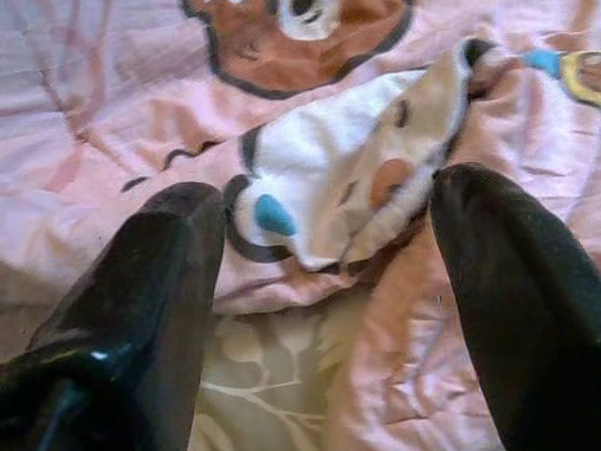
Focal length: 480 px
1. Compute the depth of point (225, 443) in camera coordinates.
I'd say 0.30 m.
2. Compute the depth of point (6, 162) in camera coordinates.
I'd say 0.30 m.
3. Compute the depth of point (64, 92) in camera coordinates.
I'd say 0.34 m.
